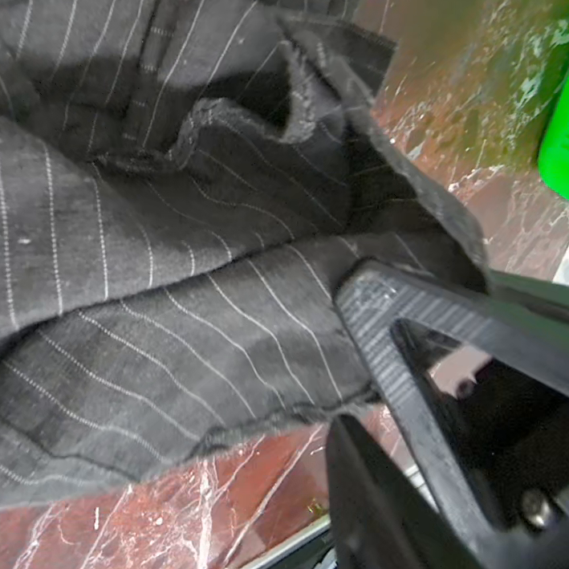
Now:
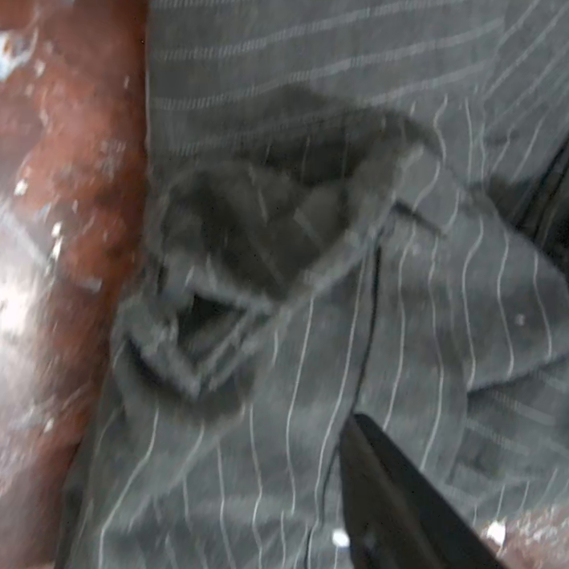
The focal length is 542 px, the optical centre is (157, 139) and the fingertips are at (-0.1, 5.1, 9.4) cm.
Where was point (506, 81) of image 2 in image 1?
out of view
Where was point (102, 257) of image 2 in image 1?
out of view
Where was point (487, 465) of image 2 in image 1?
[45, 439]
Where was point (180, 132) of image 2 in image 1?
out of view
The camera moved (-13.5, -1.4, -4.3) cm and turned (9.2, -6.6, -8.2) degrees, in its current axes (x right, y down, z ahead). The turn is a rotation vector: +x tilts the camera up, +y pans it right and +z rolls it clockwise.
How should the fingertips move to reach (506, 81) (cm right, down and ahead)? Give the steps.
Same point in image 1: out of view, so can't triangulate
Depth ≈ 17.4 cm
Right of the camera = (x - centre x) * depth / focal length = (506 - 157) * 17.4 / 542 = 11.2 cm
Down from the camera = (y - centre y) * depth / focal length = (81 - 139) * 17.4 / 542 = -1.9 cm
Offset = (right, down, depth) - fingertips = (11.2, -1.9, 17.4) - (-0.1, 5.1, 9.4) = (11.3, -7.0, 8.0) cm
Would the fingertips close on that exact spot? no
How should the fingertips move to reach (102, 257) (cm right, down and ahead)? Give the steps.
Same point in image 1: out of view, so can't triangulate
Depth ≈ 15.6 cm
Right of the camera ≈ -1.6 cm
Down from the camera ≈ 3.2 cm
Offset = (right, down, depth) - fingertips = (-1.6, 3.2, 15.6) - (-0.1, 5.1, 9.4) = (-1.5, -1.9, 6.2) cm
Would the fingertips close on that exact spot? no
